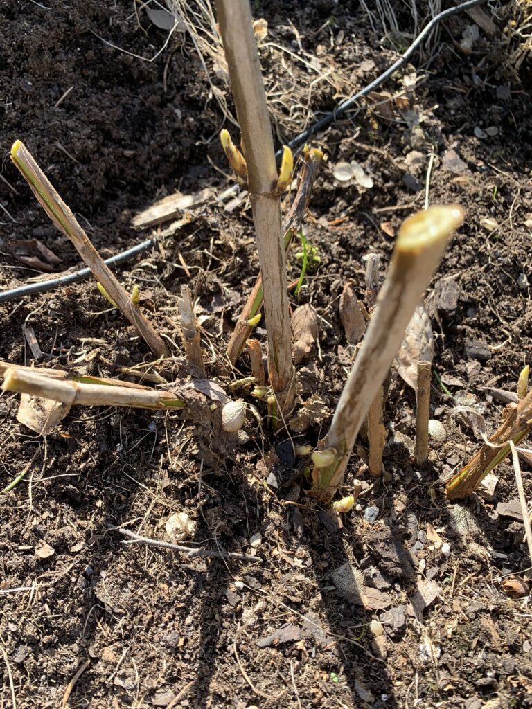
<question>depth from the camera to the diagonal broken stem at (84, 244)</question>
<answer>39.7cm</answer>
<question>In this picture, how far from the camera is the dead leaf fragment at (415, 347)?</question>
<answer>47.6cm</answer>
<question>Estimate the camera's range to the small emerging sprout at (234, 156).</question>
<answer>34.0cm</answer>
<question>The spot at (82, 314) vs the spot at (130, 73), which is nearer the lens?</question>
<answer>the spot at (82, 314)</answer>
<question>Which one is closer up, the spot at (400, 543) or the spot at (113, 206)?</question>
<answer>the spot at (400, 543)</answer>
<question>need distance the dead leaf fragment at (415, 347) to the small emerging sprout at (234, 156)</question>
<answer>18.9cm</answer>
